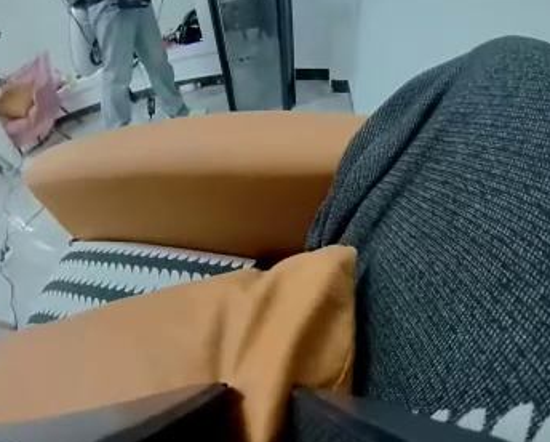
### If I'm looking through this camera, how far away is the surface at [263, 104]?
132.9 centimetres.

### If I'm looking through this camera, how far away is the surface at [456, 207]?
10.9 centimetres.

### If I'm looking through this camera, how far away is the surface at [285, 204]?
26.5 centimetres.

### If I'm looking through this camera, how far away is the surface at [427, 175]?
14.0 centimetres.

